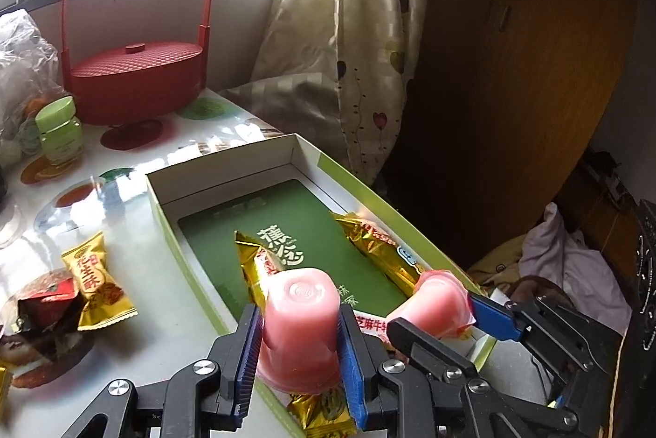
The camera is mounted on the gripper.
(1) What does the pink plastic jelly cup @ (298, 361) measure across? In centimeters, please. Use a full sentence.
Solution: For the pink plastic jelly cup @ (298, 361), the width is 2.7 centimetres.
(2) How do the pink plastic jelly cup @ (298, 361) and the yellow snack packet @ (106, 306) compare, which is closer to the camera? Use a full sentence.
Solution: Checking the pink plastic jelly cup @ (298, 361) against the yellow snack packet @ (106, 306), the one with less depth is the pink plastic jelly cup.
